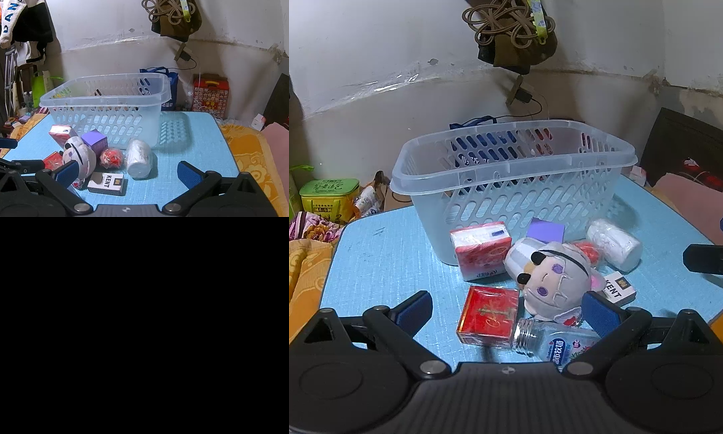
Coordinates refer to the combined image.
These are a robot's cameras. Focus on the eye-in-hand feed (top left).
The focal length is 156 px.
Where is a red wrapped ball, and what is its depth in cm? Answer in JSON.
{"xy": [112, 157], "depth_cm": 27.3}
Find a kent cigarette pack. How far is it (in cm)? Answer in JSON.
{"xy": [106, 183], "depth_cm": 24.1}
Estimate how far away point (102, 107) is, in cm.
27.5
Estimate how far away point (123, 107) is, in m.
0.27
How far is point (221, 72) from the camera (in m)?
0.89
